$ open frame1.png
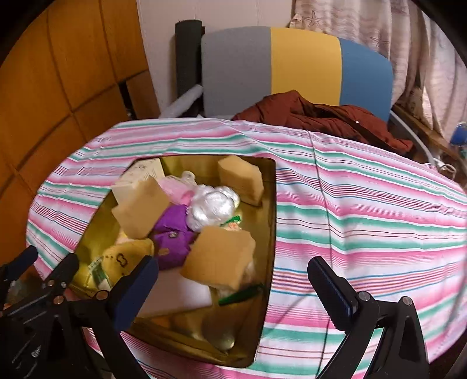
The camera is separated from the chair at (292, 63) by 65.5 cm.
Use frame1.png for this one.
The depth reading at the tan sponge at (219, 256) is 17.0 cm.
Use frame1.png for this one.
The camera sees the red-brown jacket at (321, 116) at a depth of 51.2 cm.
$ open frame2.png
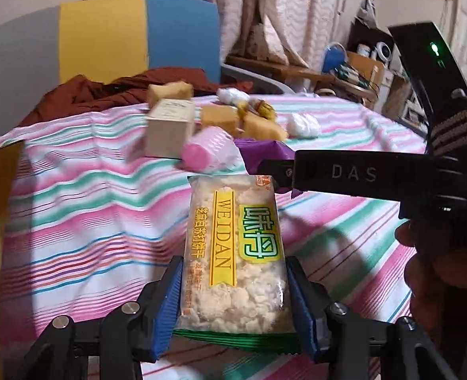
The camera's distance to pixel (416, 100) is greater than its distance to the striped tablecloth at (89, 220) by 193.9 cm.
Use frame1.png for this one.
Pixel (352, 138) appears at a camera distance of 47.4 cm.
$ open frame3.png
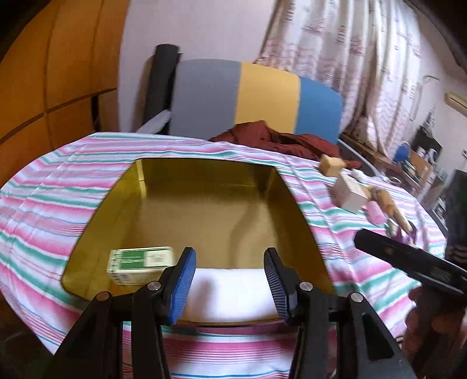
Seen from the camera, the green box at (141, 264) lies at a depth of 15.9 cm.
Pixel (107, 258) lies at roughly 18.9 cm from the camera.
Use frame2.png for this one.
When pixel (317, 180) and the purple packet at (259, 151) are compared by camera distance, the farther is the purple packet at (259, 151).
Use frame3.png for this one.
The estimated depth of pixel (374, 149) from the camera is 107.5 cm.
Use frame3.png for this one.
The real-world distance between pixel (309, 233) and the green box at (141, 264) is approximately 19.5 cm.
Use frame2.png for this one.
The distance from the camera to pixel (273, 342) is 9.0 cm.
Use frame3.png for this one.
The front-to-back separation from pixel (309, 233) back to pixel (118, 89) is 74.0 cm.
